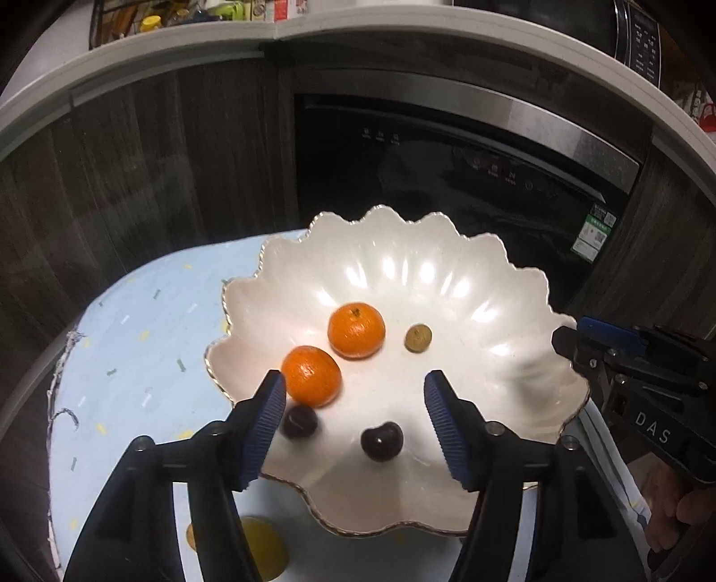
Query: Figure out whether the spot at pixel column 264, row 315 or the dark cherry at column 382, row 441 is nearer the camera.
Result: the dark cherry at column 382, row 441
Query: From the camera, how far is the scalloped white bowl at column 447, row 268? In cm, please.
Result: ~26.9 cm
Query: Need depth of the spot at pixel column 395, row 464 from the camera. In cm, please.
Result: ~16.4 cm
Query: Straight-line distance, the light blue speckled cloth at column 134, row 358 to the dark cherry at column 382, row 441? In cm, please.
Result: ~24.7 cm
Query: What depth does the camera see the small brownish-green fruit at column 418, row 338 at? In cm, please.
Result: ~22.0 cm
